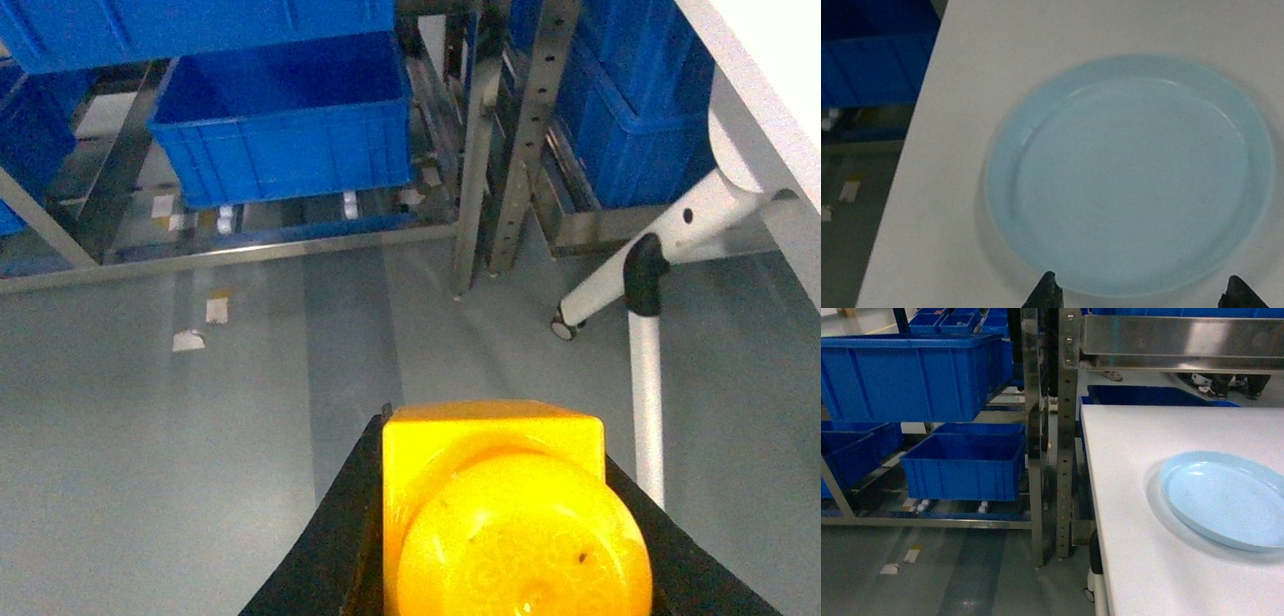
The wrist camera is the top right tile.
Prompt: Width of the plate at x=1130, y=169 greater than 0.3 m? Write 1 for yes and 0 for no.
Response: 0

